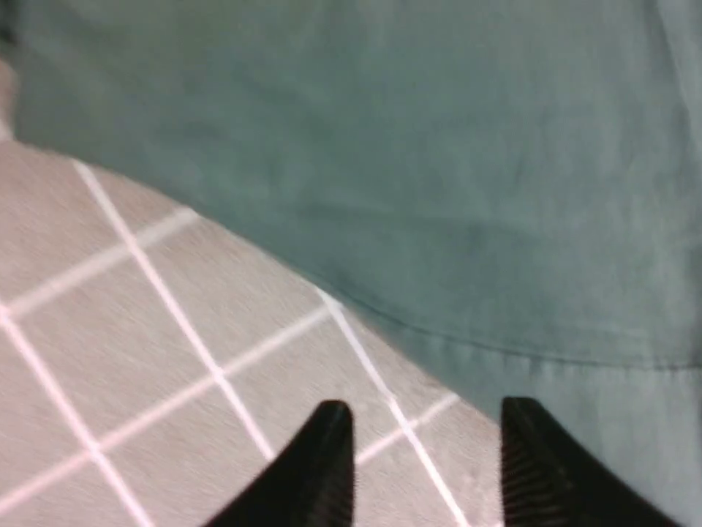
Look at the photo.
Question: distance from the surface at (292, 233) to the surface at (254, 270)?
Answer: around 1.7 centimetres

Question: If I'm looking through this camera, how far away is the surface at (254, 270)?
Answer: around 21.3 centimetres

Question: distance from camera to the surface at (292, 233)?
Answer: around 21.4 centimetres

Question: Tell me the distance from the camera to the surface at (379, 39).
Answer: around 21.7 centimetres

Question: How far is the surface at (272, 111) from the surface at (379, 39)?
Answer: around 4.2 centimetres

Question: what is distance between the surface at (157, 467) and the surface at (110, 419)
Answer: around 2.1 centimetres

